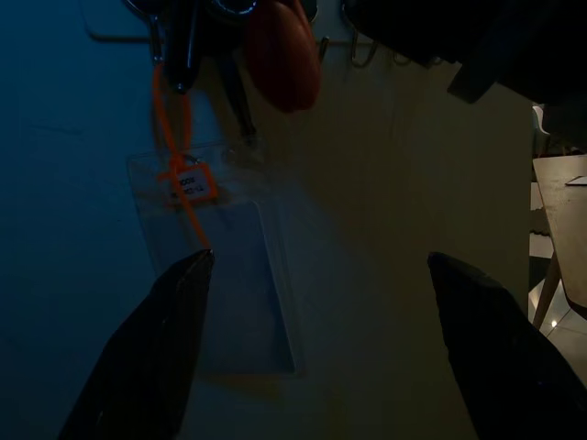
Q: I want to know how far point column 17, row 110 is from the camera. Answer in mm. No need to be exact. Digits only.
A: 126
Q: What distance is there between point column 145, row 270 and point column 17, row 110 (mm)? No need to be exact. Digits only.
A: 73
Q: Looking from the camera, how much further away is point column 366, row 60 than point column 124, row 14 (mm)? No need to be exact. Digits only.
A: 73
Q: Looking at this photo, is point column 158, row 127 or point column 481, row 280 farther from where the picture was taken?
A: point column 158, row 127
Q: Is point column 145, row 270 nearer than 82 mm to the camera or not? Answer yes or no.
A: no
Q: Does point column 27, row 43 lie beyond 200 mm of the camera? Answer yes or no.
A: no
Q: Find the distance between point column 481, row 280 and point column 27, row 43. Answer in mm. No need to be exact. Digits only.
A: 158
